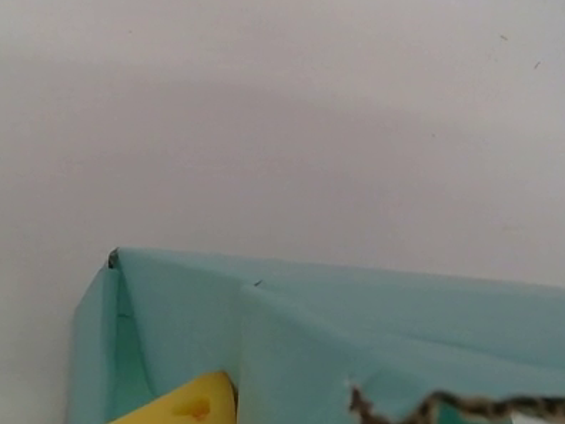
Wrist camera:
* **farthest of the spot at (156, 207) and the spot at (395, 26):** the spot at (395, 26)
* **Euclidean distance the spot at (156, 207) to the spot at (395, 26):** 17.8 cm
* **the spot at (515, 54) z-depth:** 35.2 cm
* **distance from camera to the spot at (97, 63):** 21.8 cm
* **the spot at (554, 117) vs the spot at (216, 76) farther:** the spot at (554, 117)
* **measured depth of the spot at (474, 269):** 27.6 cm
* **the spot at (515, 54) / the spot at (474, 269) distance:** 15.3 cm
